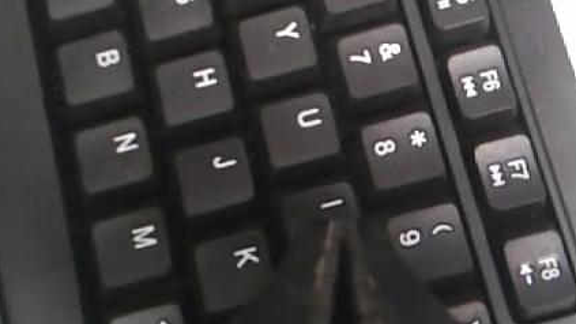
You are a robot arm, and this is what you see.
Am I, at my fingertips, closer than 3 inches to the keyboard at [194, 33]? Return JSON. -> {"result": true}
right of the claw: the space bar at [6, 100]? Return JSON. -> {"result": false}
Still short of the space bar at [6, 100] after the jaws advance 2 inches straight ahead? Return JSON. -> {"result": false}
